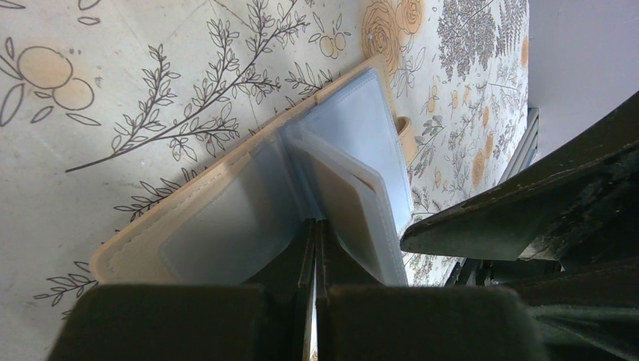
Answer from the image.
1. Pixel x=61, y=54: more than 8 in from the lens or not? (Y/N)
N.
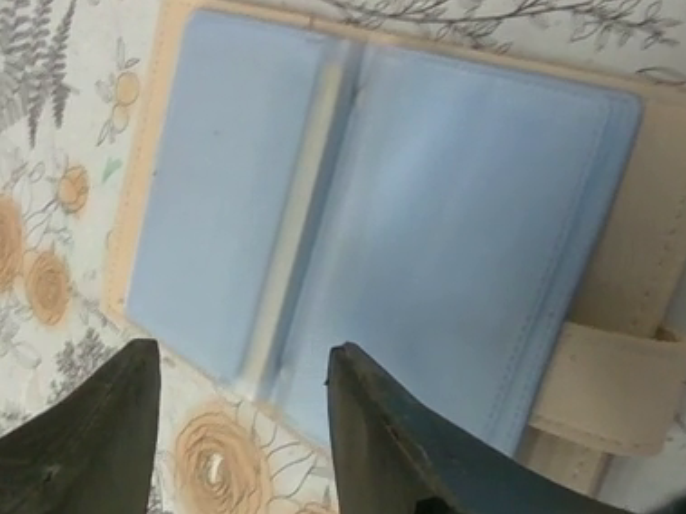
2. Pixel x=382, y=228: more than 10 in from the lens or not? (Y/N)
N.
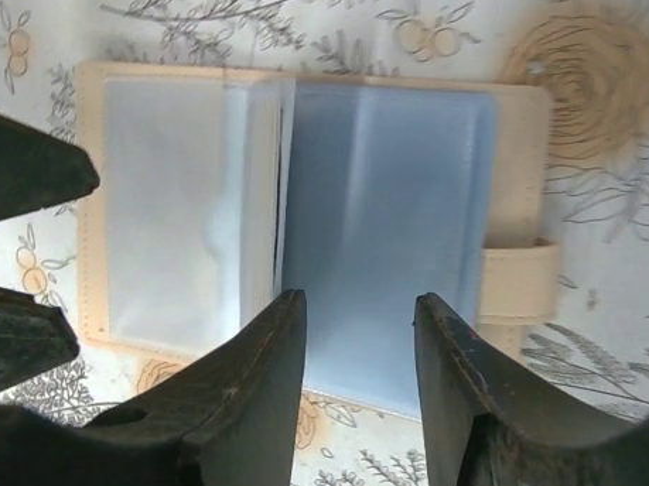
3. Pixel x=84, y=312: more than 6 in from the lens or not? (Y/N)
Y.
